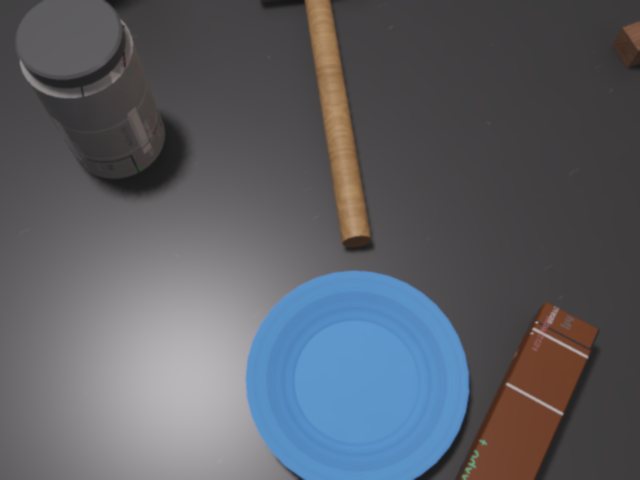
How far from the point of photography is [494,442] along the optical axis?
534 millimetres

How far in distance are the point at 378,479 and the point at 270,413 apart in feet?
0.31

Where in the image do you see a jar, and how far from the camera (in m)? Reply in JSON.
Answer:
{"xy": [91, 84], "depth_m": 0.531}

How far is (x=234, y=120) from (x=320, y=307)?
7.88 inches

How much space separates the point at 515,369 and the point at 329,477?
161 millimetres

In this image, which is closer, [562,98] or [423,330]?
[423,330]

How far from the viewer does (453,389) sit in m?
0.57

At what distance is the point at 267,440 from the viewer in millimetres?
547

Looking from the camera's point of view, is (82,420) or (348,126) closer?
(82,420)

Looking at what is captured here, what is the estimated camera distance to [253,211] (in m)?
0.64

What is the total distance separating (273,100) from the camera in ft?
2.25

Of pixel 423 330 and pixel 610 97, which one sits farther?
pixel 610 97

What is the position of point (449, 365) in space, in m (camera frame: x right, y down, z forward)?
(0.101, 0.098, 0.574)

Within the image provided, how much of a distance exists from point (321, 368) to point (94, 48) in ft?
0.97

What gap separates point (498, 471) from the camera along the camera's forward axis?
0.53 m

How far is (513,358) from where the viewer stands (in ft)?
1.93

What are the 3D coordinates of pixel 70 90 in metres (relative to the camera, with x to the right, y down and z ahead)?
(-0.180, -0.108, 0.530)

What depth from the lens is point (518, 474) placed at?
0.53m
